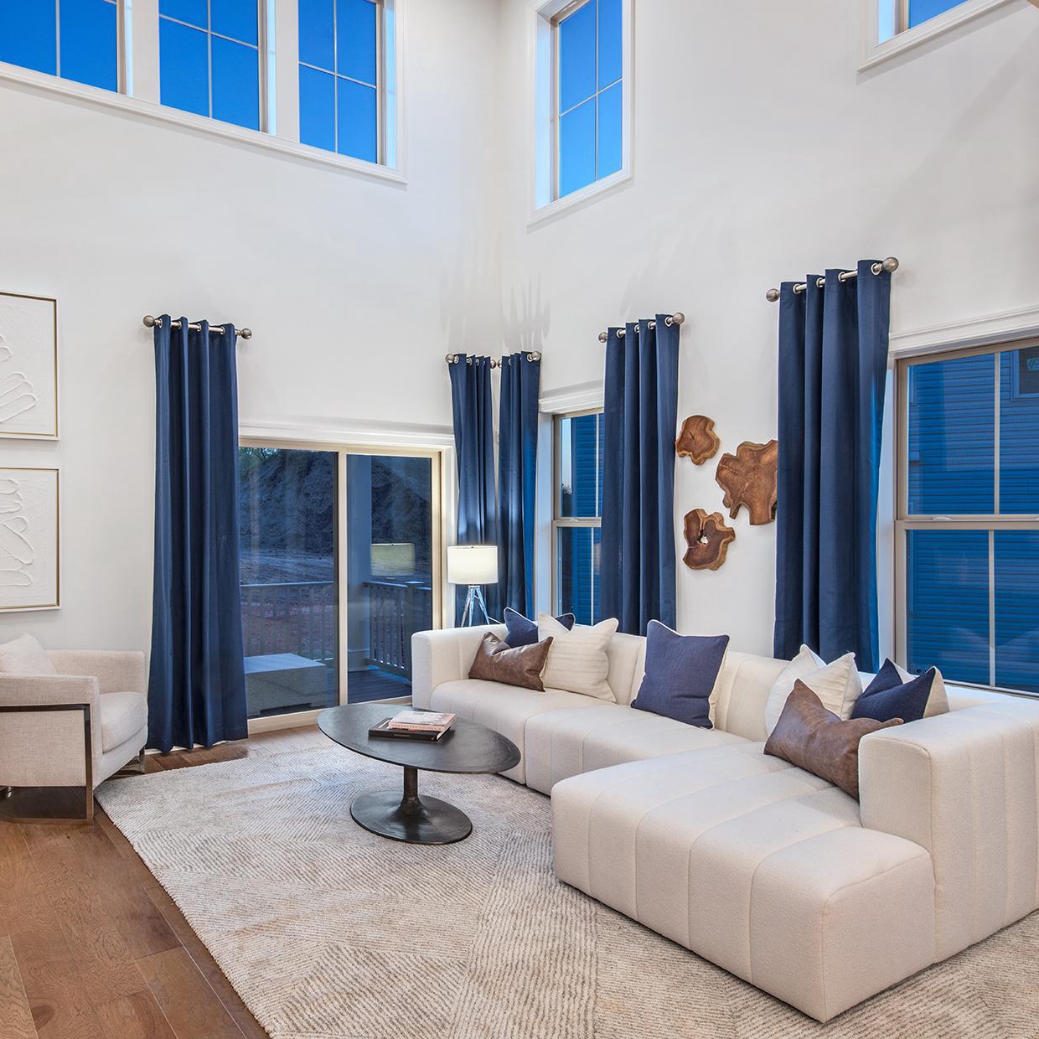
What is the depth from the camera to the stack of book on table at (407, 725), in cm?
367.0
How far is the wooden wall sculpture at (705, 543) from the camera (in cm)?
466.0
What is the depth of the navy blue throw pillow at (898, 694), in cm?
297.3
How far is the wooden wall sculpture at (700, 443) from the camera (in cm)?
470.3
